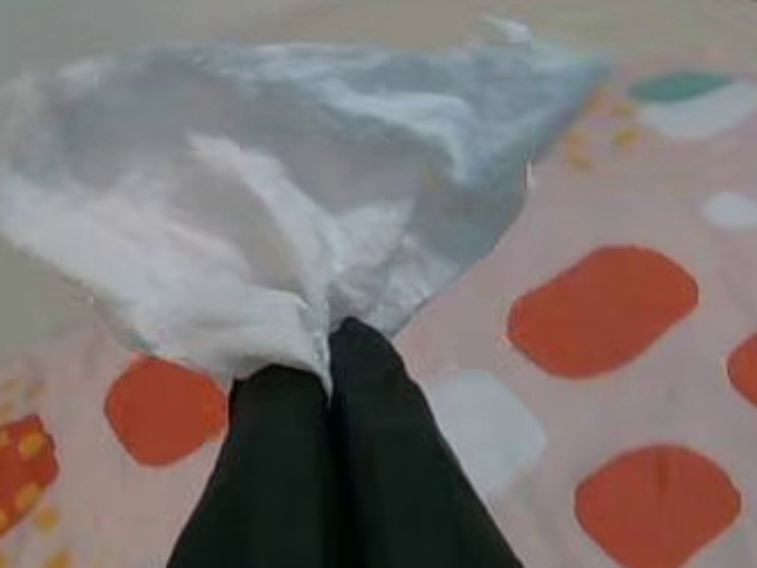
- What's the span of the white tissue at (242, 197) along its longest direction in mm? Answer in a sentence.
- Along its longest axis, the white tissue at (242, 197) measures 65 mm.
